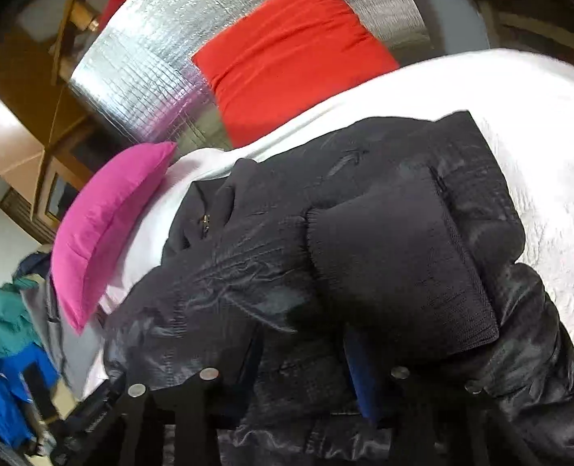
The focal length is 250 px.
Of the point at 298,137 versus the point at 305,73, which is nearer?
the point at 298,137

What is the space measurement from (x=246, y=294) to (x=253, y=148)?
31.2cm

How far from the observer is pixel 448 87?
0.232m

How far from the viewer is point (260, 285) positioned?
14.8cm

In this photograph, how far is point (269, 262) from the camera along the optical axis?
151 millimetres

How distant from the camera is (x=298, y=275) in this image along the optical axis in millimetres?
137

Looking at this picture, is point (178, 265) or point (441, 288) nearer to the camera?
point (441, 288)

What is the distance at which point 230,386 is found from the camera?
0.229ft

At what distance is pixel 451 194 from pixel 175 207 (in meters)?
0.377

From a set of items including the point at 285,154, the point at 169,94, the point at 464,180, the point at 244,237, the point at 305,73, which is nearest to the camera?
the point at 464,180

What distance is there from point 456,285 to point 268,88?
1.730 feet

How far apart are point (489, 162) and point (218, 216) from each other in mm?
265

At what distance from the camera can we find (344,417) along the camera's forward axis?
90 millimetres

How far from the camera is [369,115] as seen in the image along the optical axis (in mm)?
283

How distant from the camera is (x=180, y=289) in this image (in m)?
0.199

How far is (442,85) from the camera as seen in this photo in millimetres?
243

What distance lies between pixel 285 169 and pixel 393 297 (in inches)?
6.56

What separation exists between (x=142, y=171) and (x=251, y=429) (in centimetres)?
38.3

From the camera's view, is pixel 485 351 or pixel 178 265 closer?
pixel 485 351

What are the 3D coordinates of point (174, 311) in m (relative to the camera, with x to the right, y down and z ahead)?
(-0.098, 0.065, 0.192)

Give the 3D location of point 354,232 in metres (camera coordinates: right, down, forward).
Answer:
(0.035, -0.001, 0.127)

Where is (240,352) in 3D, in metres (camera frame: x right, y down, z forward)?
(-0.019, 0.046, 0.088)

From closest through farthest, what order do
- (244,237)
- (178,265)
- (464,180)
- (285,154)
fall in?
(464,180)
(244,237)
(178,265)
(285,154)
